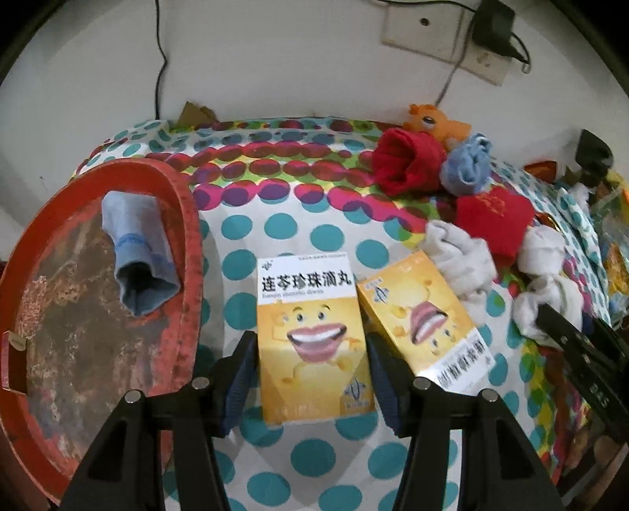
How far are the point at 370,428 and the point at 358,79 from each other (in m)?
0.33

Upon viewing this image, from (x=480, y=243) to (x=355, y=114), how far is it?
0.755 ft

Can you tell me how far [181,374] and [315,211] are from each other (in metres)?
0.14

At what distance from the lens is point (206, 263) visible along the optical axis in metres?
0.16

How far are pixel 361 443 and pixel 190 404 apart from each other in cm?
9.6

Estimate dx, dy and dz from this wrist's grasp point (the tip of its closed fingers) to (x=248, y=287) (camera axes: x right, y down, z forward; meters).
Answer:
(-0.040, -0.024, 0.020)

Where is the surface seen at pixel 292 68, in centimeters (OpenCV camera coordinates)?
(-2.0, -23.3, 20.3)

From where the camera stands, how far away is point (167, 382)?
11.6 centimetres

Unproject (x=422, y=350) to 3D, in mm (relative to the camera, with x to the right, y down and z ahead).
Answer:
(55, 39, 105)

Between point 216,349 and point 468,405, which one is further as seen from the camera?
point 216,349

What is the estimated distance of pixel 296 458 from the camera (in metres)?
0.10

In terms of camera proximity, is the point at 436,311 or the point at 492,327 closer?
the point at 436,311

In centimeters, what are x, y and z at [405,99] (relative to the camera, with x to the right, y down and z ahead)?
(11.8, -21.4, 22.6)

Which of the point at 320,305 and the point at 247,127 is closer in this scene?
the point at 320,305

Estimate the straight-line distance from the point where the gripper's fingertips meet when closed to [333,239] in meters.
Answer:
0.07

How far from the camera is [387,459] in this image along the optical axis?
0.333 feet

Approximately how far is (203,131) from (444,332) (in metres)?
0.32

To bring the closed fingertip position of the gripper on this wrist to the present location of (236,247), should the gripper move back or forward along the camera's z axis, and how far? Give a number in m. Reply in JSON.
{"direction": "forward", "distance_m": 0.034}

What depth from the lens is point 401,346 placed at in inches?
4.19

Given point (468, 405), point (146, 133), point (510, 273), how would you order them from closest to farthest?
1. point (468, 405)
2. point (510, 273)
3. point (146, 133)

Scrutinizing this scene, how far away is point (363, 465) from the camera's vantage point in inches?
3.94

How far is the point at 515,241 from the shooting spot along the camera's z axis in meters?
0.12

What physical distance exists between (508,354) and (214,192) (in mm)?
276

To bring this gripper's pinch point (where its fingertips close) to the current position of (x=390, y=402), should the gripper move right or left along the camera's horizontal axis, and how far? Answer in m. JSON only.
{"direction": "right", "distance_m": 0.029}

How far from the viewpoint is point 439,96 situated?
0.21 meters

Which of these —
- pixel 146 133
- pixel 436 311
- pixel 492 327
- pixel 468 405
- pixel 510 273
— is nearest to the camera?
pixel 468 405

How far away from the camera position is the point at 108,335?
0.413 ft
